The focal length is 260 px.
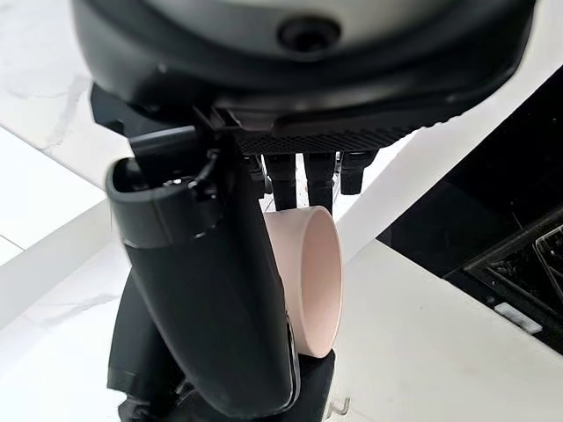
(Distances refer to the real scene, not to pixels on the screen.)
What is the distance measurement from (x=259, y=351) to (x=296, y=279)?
51 mm

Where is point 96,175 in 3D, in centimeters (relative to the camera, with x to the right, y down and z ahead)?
(-56.7, -14.1, 82.5)

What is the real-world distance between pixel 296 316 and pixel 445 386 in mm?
447

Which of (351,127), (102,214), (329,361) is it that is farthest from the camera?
(102,214)

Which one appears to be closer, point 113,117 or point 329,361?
point 113,117

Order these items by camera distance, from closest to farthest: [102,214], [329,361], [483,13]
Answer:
[483,13] → [329,361] → [102,214]

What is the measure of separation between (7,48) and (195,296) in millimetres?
1054

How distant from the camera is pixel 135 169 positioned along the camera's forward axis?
0.061 meters

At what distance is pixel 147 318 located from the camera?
111 mm

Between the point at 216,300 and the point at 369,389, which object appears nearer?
the point at 216,300

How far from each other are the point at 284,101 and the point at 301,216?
0.097m

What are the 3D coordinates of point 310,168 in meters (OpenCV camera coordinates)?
(0.017, -0.029, 0.145)

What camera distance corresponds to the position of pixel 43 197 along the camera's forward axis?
76.3 cm

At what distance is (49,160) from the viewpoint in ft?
2.743

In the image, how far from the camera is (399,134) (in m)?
0.077

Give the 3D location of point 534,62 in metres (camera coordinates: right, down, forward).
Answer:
(0.174, -0.107, 0.175)

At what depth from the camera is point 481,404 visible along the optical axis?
1.374ft

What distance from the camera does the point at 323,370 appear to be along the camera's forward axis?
6.06 inches

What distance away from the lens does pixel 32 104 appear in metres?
0.759

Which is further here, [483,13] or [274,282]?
[274,282]

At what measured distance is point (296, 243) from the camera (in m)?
0.136

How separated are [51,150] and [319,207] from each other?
1.034 metres

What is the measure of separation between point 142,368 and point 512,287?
40.9 cm
